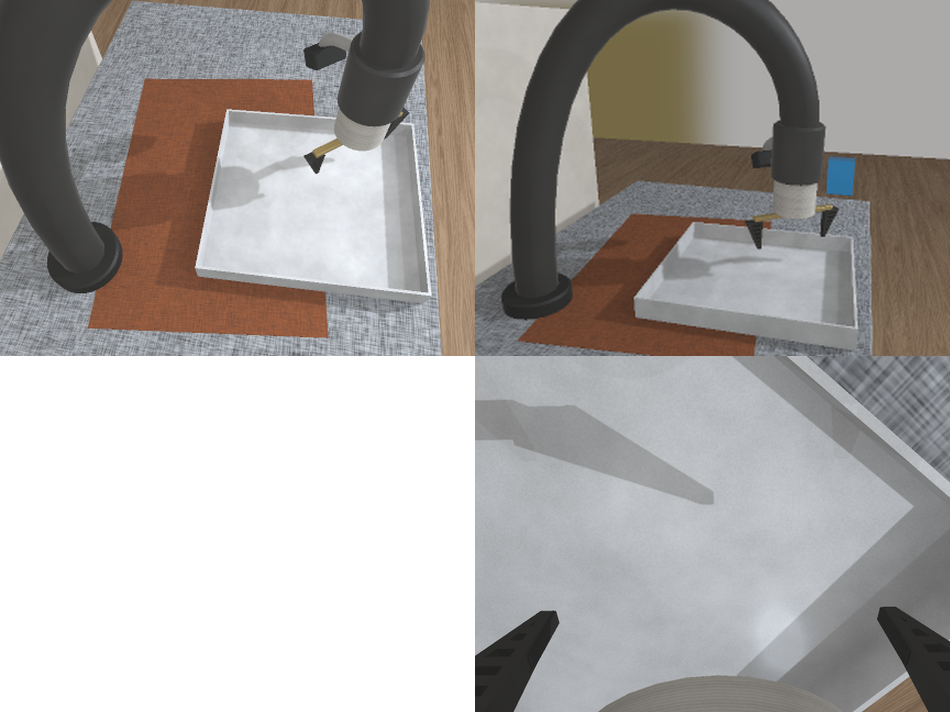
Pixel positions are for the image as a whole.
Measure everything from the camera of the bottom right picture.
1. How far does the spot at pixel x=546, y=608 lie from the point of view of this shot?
roughly 17 cm
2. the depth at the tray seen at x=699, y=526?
roughly 15 cm
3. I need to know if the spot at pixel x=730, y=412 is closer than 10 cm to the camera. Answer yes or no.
no
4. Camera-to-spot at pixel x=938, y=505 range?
roughly 15 cm
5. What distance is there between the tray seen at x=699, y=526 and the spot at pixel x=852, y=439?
roughly 7 cm
